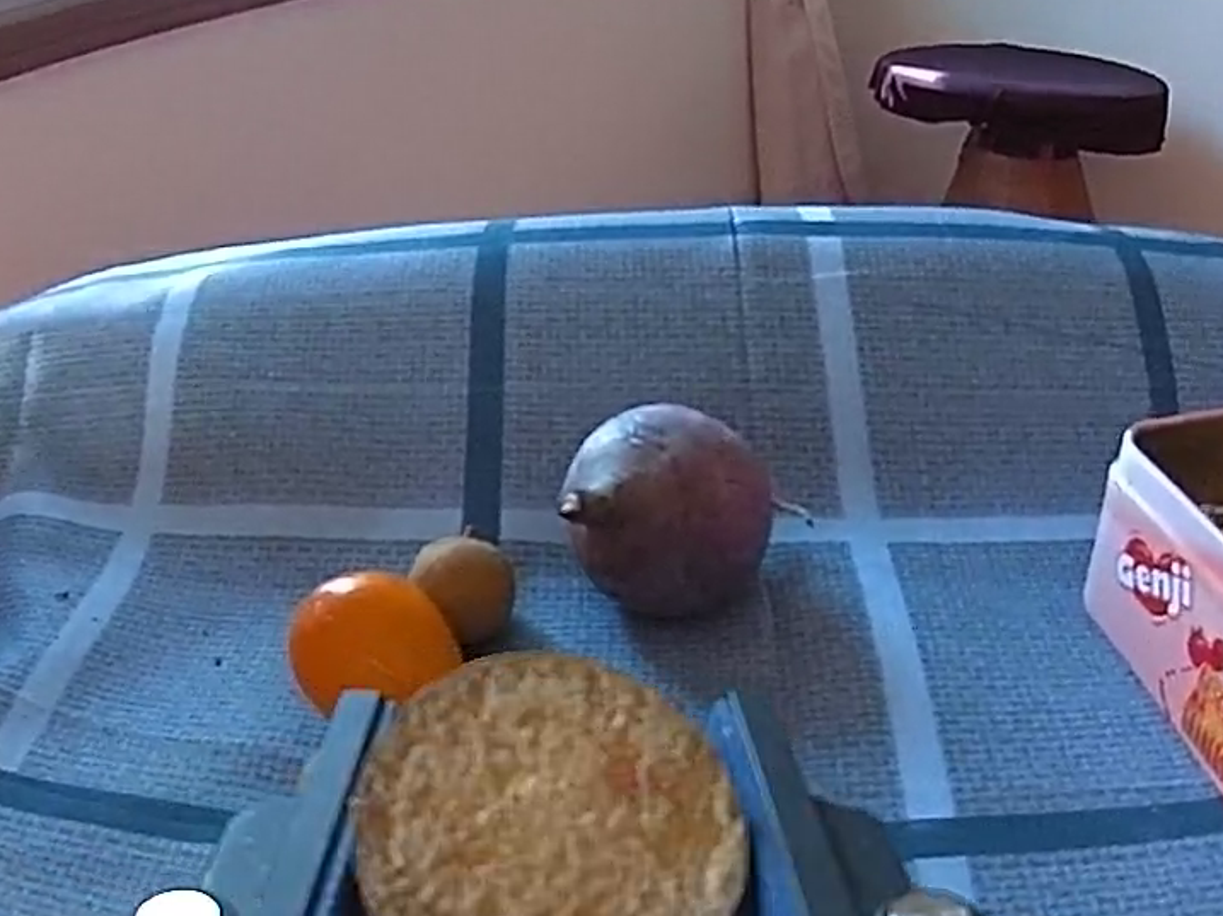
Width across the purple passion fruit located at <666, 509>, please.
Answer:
5.1 cm
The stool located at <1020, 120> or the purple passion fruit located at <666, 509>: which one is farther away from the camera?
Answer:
the stool
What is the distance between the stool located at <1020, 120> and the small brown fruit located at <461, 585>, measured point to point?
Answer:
182.5 cm
